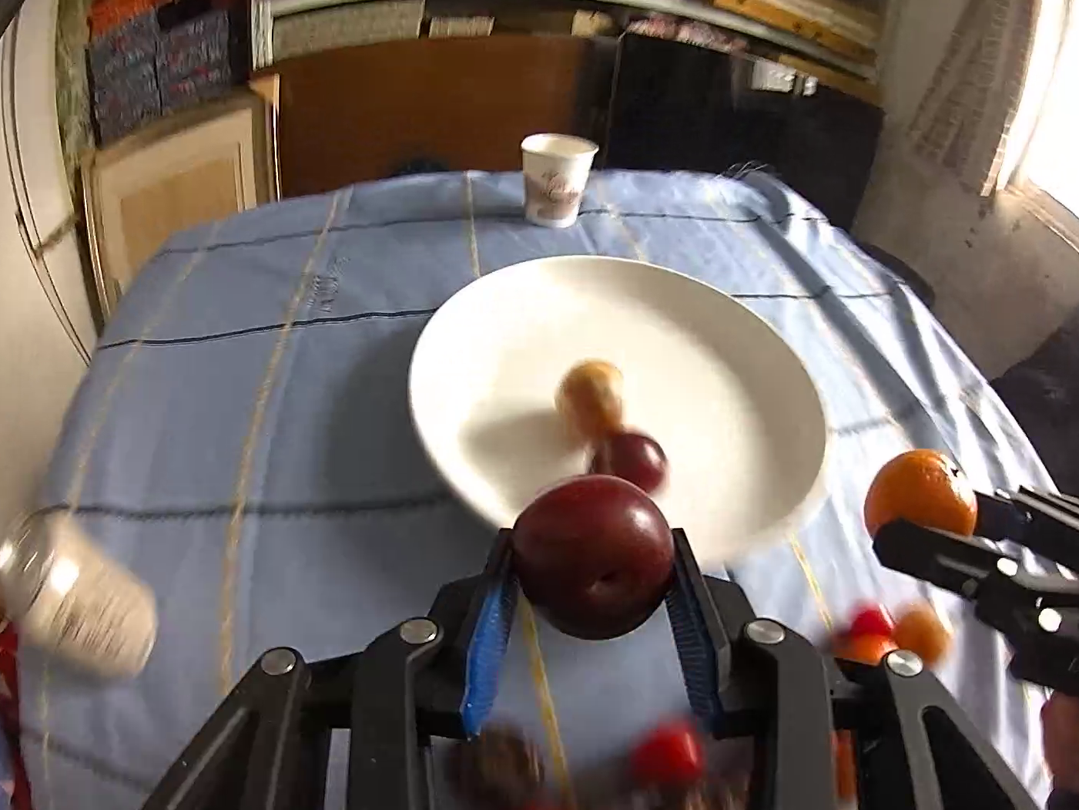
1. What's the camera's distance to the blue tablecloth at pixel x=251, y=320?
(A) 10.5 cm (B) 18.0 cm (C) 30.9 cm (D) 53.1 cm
(C) 30.9 cm
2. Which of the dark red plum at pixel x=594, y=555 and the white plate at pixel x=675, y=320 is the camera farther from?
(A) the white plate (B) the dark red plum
(A) the white plate
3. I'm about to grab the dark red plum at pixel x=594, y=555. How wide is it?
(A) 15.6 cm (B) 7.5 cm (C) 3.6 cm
(C) 3.6 cm
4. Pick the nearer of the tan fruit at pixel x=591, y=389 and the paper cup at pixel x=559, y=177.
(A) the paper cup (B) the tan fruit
(B) the tan fruit
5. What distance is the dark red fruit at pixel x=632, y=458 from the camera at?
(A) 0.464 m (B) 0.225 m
(B) 0.225 m
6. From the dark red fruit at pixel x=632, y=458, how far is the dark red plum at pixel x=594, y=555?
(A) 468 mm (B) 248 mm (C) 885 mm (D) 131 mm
(D) 131 mm
